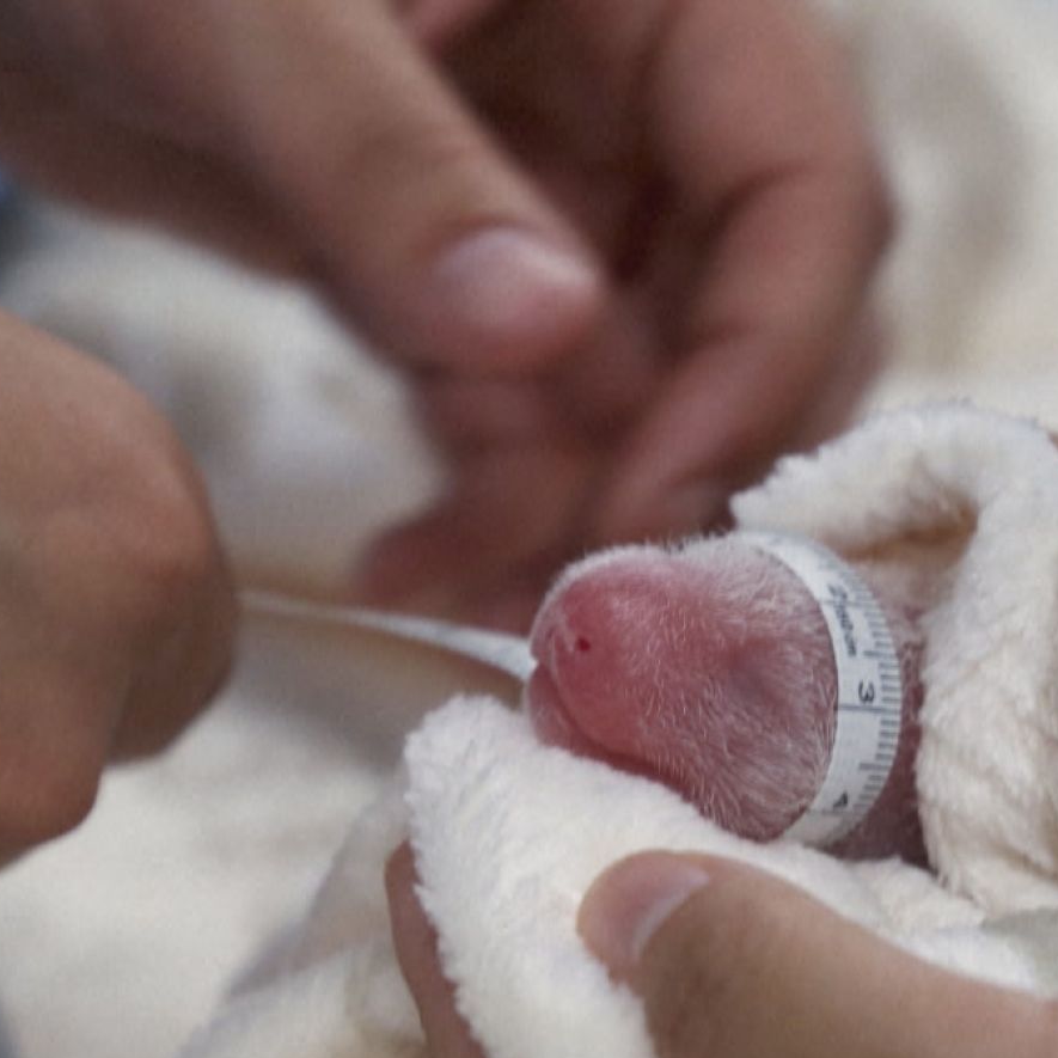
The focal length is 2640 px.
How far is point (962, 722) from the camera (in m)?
0.30
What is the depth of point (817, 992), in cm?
25.9
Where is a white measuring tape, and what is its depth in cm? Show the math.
Location: (854, 687)
Opposite edges: (829, 550), (858, 825)
Apparent span = √((858 - 829)² + (825 - 550)²) = 277 px
Actual span ≈ 3.1 cm
Depth = focal length × actual span / apparent span = 2640 × 3.1 / 277 = 29.5 cm
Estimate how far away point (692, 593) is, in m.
0.29
